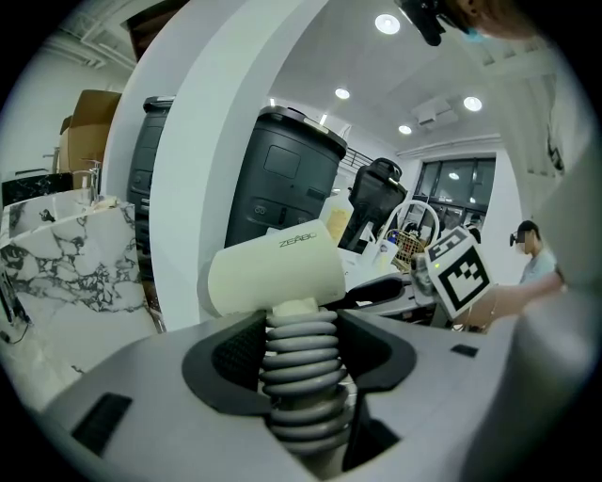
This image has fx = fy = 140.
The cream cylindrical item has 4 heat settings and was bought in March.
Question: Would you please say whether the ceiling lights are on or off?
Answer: They are on.

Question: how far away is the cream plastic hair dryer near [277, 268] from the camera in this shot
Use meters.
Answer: 0.100 m or so.

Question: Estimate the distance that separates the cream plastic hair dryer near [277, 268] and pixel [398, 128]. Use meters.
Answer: About 6.879 m.

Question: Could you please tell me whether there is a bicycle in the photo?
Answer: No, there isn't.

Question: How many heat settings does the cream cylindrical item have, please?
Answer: 4 heat settings.

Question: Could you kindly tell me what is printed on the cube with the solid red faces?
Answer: The cube isn't red; it's white with black marker patterns.

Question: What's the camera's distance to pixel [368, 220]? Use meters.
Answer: The camera is 1.076 m from pixel [368, 220].

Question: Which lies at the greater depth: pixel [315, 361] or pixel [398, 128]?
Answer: I think pixel [398, 128].

